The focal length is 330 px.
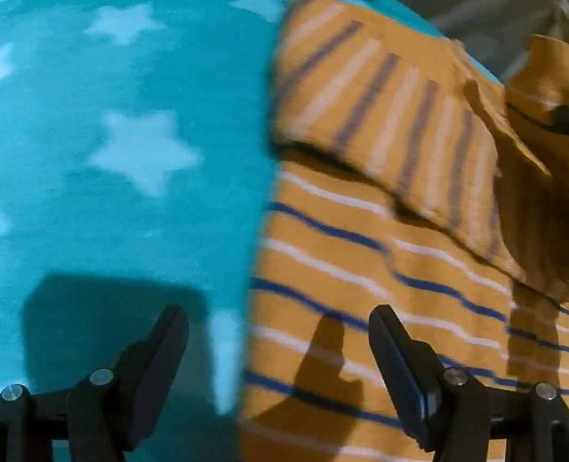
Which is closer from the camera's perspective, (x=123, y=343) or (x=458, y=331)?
(x=123, y=343)

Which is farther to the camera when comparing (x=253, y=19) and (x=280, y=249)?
(x=253, y=19)

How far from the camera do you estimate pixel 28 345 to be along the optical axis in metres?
0.110

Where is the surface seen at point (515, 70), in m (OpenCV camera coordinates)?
(0.264, -0.180, 0.279)

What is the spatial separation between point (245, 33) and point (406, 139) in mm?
138

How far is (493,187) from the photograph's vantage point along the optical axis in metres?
0.203

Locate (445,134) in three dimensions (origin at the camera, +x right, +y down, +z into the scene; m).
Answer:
(0.107, -0.064, 0.197)

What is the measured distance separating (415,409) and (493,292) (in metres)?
0.161

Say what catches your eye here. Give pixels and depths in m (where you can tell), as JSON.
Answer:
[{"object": "sleeve", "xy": [547, 195], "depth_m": 0.216}, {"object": "orange sweater", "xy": [369, 303]}]

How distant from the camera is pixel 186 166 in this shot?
6.40 inches

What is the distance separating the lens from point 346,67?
0.181 metres

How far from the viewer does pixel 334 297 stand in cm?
15.3

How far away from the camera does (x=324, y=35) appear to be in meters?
0.184

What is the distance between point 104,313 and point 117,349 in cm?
1.7

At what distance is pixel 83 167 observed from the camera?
14.4cm

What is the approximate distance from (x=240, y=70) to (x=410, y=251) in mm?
152

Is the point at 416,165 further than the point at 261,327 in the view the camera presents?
Yes

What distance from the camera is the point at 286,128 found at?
16.6 cm
